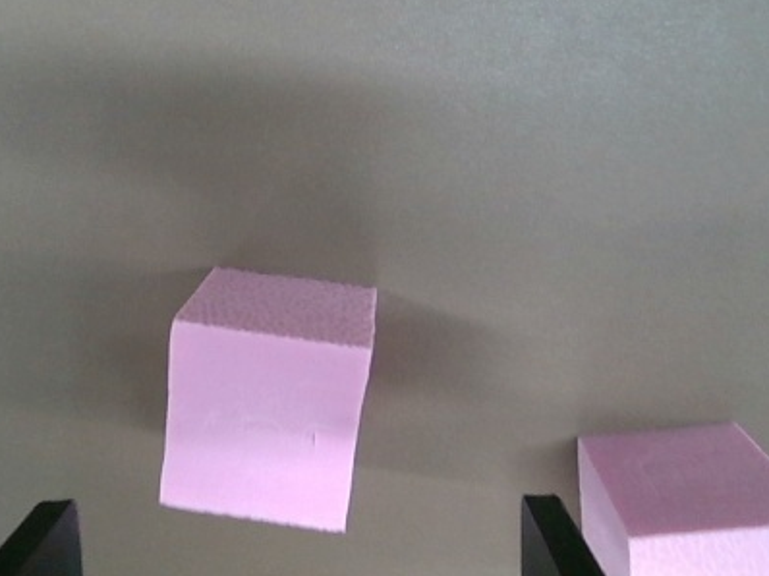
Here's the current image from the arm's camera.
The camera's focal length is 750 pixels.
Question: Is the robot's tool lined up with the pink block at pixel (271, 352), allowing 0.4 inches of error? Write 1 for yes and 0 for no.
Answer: 0

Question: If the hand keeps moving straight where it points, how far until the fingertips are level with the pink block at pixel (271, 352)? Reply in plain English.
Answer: Looking down the gripper's axis, the fingertips are behind the pink block at pixel (271, 352) by 5.7 centimeters.

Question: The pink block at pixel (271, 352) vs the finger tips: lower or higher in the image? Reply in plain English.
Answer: The pink block at pixel (271, 352) is higher in the image.

